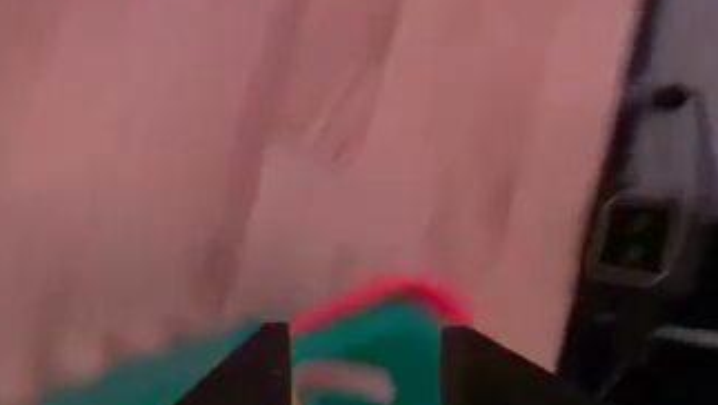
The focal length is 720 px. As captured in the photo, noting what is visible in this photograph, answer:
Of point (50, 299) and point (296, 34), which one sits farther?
point (296, 34)

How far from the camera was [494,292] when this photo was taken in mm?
377

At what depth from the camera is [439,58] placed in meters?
0.355

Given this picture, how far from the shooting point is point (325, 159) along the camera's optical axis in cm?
32.3

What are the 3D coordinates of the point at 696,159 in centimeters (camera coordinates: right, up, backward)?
(78.6, 9.9, -175.1)

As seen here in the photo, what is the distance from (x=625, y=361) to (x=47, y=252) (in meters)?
0.293

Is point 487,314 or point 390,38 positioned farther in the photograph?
point 487,314

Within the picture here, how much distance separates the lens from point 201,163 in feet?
0.959

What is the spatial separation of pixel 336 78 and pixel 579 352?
20.5 cm

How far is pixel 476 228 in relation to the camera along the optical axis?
37.0 centimetres

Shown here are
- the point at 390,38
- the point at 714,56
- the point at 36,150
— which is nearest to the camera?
the point at 36,150

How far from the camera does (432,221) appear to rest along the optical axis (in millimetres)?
354

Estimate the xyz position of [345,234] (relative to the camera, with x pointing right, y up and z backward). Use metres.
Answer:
(-0.007, -0.015, -0.329)

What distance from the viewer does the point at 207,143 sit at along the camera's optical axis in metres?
0.294

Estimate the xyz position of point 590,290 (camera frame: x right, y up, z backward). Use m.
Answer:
(0.124, -0.048, -0.398)

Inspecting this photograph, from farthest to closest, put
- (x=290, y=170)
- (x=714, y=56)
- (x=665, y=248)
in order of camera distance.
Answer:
1. (x=714, y=56)
2. (x=665, y=248)
3. (x=290, y=170)

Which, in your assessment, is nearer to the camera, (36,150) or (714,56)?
(36,150)

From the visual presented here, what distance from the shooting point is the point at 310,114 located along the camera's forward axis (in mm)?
318

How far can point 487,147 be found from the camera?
1.221 ft

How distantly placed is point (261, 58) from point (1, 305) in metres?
0.143

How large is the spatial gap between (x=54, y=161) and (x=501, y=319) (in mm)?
234

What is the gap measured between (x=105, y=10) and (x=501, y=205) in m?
0.213

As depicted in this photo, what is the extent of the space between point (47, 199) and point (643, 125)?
1.088 ft
